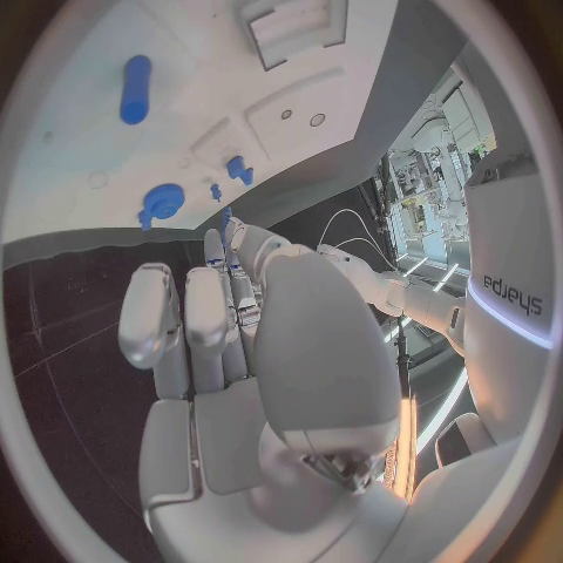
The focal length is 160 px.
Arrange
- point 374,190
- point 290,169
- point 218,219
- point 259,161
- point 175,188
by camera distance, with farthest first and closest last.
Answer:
point 374,190, point 218,219, point 290,169, point 259,161, point 175,188

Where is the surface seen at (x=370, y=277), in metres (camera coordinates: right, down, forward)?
(0.265, -0.008, 0.396)

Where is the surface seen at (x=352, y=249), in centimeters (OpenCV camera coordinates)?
(36.4, -12.0, 69.1)

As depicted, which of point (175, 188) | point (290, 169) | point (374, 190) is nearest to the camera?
point (175, 188)

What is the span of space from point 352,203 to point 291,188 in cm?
42.3

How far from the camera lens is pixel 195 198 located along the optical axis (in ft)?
0.796

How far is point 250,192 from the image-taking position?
331 mm

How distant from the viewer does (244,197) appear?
13.58 inches

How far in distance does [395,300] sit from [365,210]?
1.343ft

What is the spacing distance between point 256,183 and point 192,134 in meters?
0.181

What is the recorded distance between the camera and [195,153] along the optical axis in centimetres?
14.7

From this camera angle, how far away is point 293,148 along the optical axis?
220 mm

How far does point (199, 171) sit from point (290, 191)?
0.296 metres

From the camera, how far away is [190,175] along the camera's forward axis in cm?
18.0

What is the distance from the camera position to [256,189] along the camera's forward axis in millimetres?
330

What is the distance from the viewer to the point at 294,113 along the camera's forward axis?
5.63 inches

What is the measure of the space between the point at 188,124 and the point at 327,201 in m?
0.685

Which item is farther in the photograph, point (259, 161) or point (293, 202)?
point (293, 202)

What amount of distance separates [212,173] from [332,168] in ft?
1.004

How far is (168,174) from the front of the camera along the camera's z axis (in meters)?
0.153

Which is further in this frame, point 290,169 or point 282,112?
point 290,169

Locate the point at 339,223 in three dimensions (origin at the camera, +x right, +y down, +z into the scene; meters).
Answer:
(0.300, -0.216, 0.688)

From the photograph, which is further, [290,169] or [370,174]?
[370,174]
